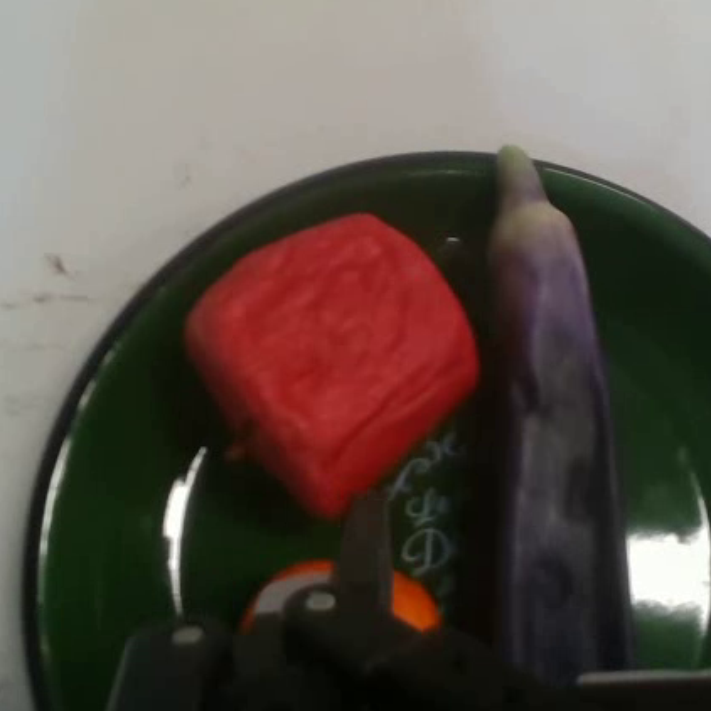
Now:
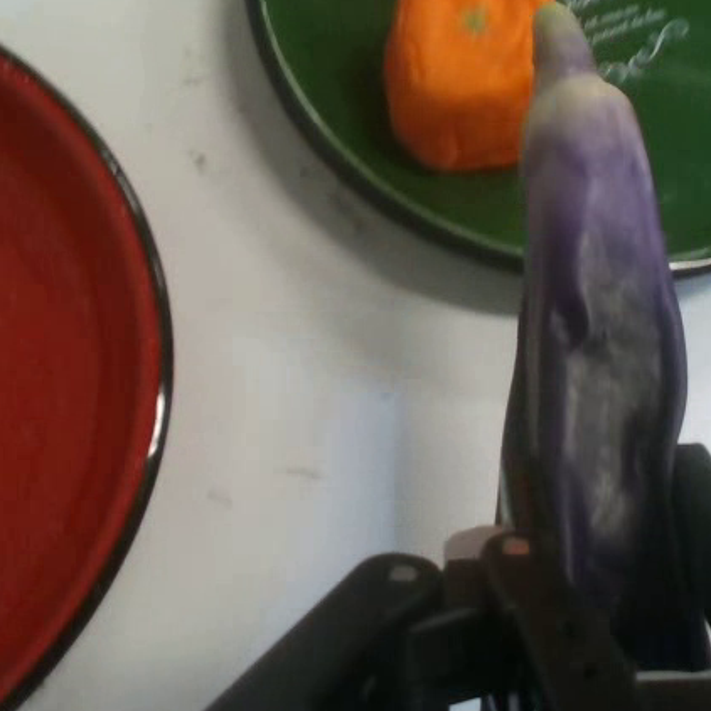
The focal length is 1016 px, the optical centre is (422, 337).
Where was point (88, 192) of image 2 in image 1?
out of view
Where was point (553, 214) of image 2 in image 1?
moved
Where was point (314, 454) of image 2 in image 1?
out of view
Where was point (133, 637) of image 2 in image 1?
out of view
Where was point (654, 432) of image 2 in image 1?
moved
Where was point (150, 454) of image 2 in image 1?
out of view
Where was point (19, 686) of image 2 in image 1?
out of view
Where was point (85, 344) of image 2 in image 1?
out of view
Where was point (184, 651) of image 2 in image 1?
out of view
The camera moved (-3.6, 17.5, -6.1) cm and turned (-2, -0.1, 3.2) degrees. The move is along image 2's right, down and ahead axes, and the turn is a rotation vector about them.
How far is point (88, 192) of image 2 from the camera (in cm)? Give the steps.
In image 1: out of view, so can't triangulate
Depth by eye ≈ 30.0 cm
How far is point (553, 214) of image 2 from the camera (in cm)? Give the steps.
In image 1: it moved, so can't triangulate
Depth by eye ≈ 17.2 cm
